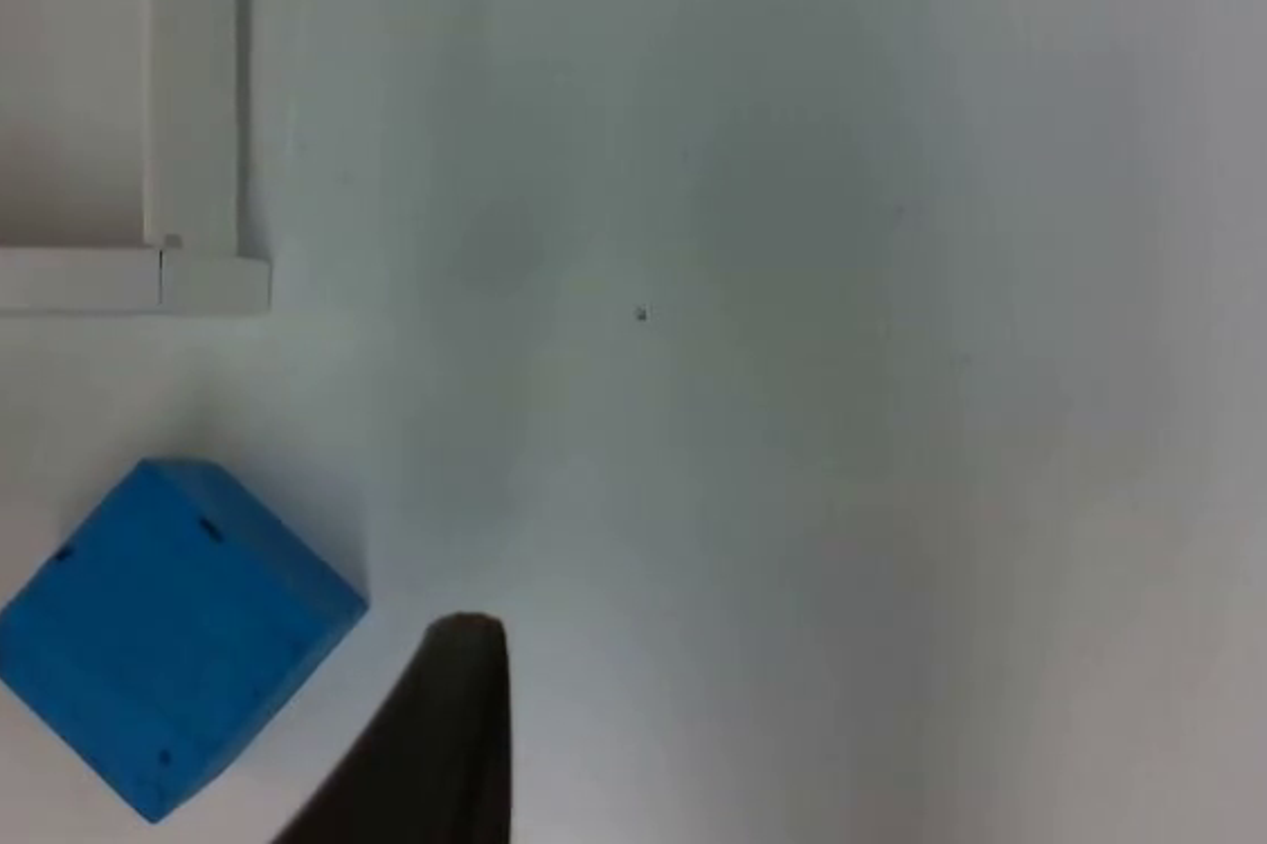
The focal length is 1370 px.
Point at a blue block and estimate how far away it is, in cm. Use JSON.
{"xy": [167, 631], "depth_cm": 26.4}
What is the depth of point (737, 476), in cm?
30.9
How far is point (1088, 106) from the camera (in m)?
0.316
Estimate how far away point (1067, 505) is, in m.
0.305
